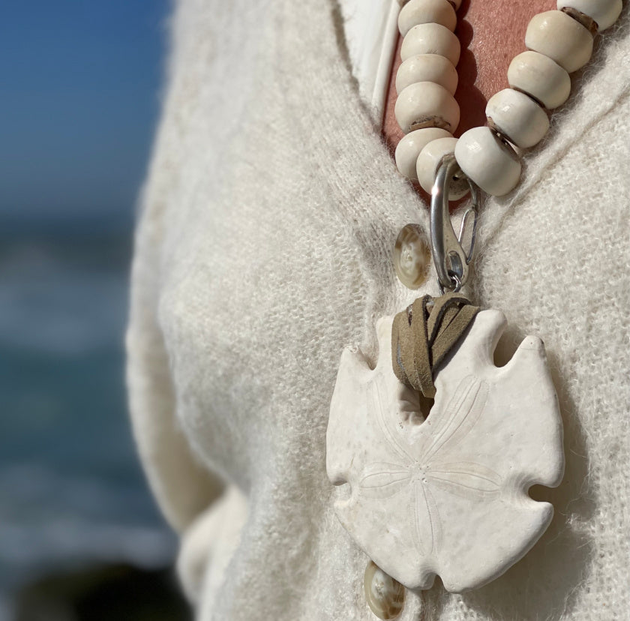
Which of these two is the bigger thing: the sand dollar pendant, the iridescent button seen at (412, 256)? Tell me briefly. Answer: I think the sand dollar pendant.
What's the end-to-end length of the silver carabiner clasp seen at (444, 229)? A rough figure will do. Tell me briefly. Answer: My estimate is 0.04 m.
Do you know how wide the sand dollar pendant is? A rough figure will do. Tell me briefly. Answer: It's about 0.07 m across.
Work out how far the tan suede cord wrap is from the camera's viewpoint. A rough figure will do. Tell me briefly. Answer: Around 0.33 m.
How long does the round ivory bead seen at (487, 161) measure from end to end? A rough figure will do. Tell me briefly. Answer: 0.02 m or so.
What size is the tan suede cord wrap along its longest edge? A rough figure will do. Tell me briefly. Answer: About 0.03 m.
